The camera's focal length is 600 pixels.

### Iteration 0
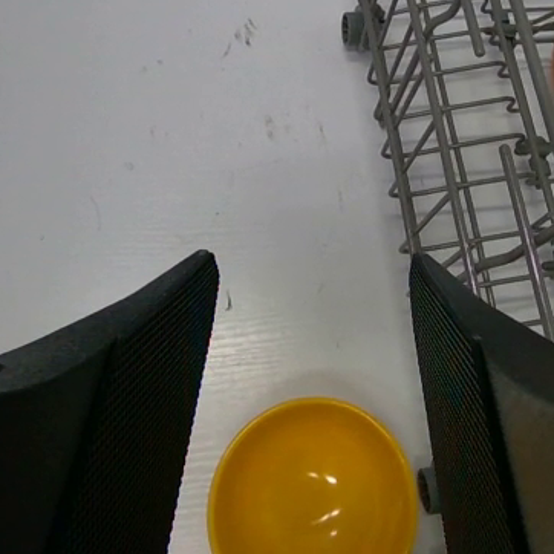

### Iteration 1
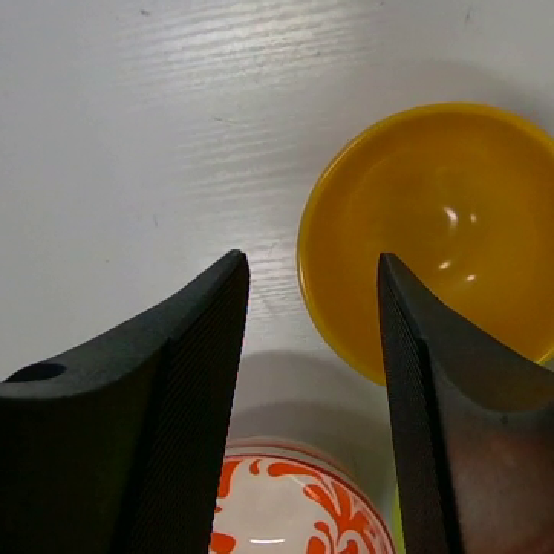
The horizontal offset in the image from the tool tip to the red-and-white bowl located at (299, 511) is 1.0 cm left.
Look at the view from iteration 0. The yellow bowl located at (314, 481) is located 25.8 cm from the end effector's fingertips.
